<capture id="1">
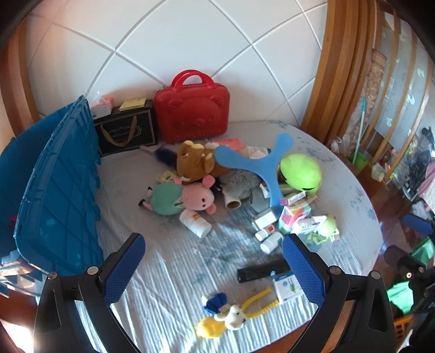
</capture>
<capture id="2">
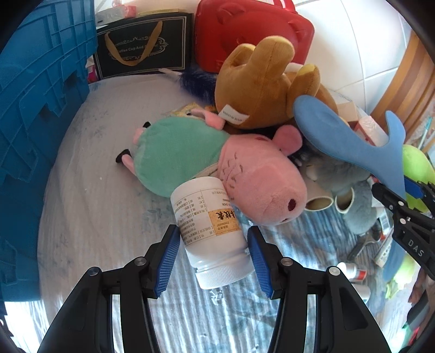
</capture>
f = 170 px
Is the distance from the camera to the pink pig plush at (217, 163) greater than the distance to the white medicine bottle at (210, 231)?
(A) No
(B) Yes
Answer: B
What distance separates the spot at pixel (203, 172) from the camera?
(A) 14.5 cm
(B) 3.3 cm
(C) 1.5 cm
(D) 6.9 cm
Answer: A
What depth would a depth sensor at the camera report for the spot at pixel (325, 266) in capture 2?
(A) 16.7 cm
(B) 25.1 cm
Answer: A
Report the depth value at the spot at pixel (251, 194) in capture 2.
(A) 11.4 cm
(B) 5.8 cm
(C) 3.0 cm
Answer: A
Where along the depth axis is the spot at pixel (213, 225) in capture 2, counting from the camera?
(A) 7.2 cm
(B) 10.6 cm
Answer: B
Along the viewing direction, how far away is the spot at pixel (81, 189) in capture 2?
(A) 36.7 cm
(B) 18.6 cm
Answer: B
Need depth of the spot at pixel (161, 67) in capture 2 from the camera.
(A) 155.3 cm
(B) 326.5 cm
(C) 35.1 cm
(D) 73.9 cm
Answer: C
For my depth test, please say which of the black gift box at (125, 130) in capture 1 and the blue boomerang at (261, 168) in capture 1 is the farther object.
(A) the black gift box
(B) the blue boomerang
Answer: A
